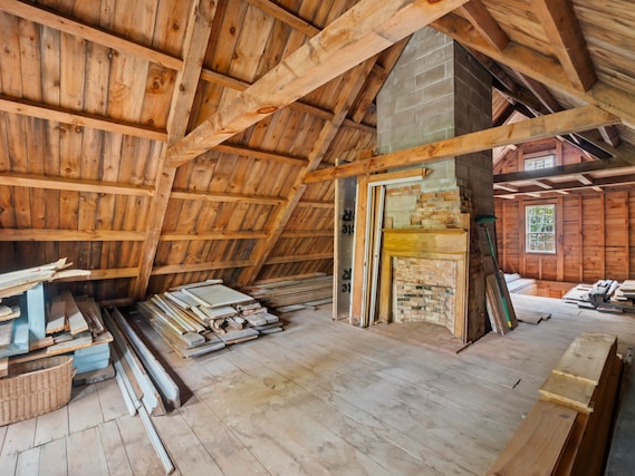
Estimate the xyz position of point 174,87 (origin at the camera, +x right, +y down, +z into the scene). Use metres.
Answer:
(-1.46, -1.54, 3.11)

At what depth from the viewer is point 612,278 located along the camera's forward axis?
848 cm

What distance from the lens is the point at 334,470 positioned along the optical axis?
184 centimetres

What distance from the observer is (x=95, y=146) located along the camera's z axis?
3262 mm

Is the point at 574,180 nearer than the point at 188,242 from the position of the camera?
No

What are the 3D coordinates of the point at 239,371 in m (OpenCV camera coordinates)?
(-0.81, 1.38, 3.15)

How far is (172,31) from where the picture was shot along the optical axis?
2.82 meters

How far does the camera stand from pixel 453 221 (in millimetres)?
3842

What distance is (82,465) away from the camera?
6.30 ft

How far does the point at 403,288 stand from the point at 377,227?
95 centimetres

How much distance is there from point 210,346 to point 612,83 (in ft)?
13.9

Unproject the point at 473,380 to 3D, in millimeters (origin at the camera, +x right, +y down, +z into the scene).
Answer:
(1465, 1338, 2849)

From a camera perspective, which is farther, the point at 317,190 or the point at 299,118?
the point at 317,190

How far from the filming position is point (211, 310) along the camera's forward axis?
4.15 metres

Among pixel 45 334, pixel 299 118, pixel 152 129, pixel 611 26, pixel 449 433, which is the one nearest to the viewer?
pixel 611 26

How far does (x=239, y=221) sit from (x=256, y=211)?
0.32 meters

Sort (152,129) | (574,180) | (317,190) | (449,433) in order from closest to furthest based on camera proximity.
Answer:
1. (449,433)
2. (152,129)
3. (317,190)
4. (574,180)

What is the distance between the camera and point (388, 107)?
4556 mm

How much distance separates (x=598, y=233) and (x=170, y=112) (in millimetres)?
11136

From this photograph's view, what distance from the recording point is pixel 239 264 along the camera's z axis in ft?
18.8

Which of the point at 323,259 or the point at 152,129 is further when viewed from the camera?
the point at 323,259

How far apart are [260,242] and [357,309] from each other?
2214 mm

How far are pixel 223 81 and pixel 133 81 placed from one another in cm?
86
